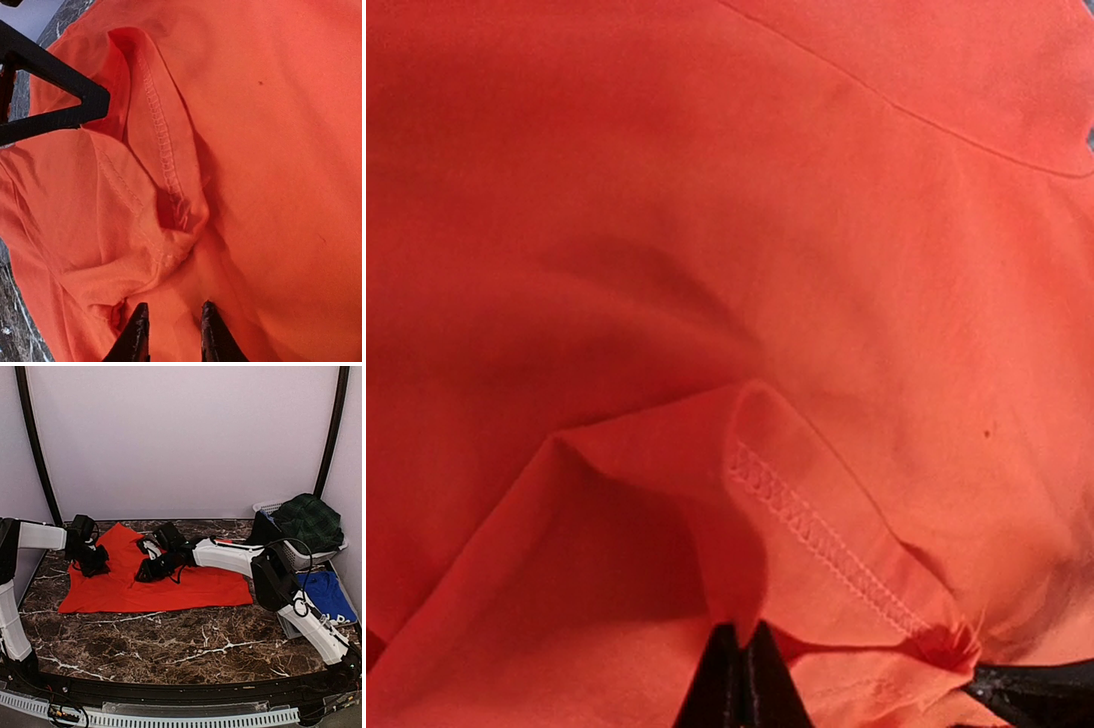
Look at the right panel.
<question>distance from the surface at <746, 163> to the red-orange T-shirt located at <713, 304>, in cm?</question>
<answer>2.6 cm</answer>
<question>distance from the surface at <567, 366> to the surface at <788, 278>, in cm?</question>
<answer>4.4 cm</answer>
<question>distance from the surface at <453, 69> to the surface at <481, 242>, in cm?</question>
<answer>2.9 cm</answer>
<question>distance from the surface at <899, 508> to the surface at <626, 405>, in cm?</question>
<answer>7.5 cm</answer>
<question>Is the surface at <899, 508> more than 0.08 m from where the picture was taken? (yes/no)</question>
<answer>yes</answer>
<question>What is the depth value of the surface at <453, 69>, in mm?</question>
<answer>65 mm</answer>
